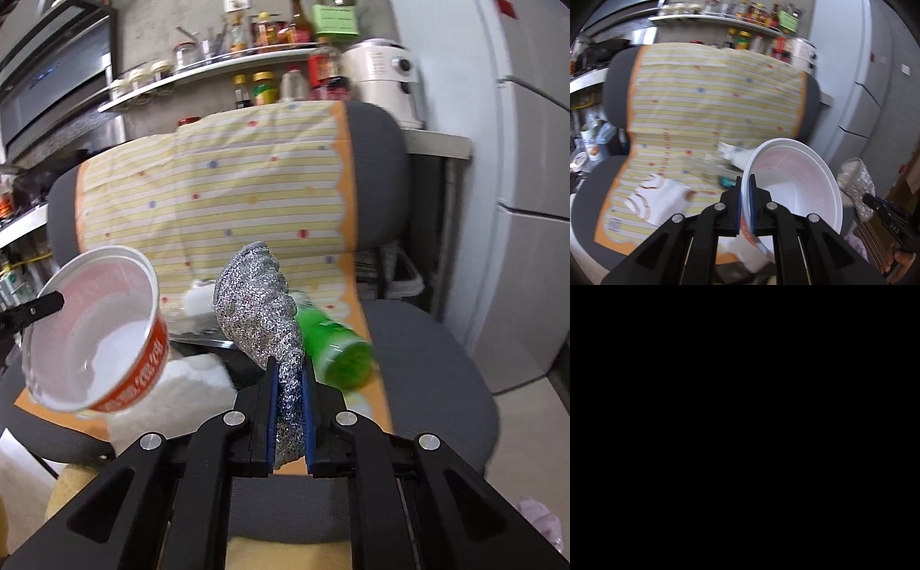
- Can you tell me whether the yellow striped cloth at [709, 105] or point [708, 226] is closer to the camera?
= point [708, 226]
- Can you tell me whether point [691, 225] or point [765, 58] is closer to the camera?
= point [691, 225]
- Can you tell me whether the white carton at [732, 151] or point [790, 120] is closer to the camera?
= white carton at [732, 151]
- Can you tell me whether point [673, 80] or point [815, 86] is closer to the camera?
= point [673, 80]
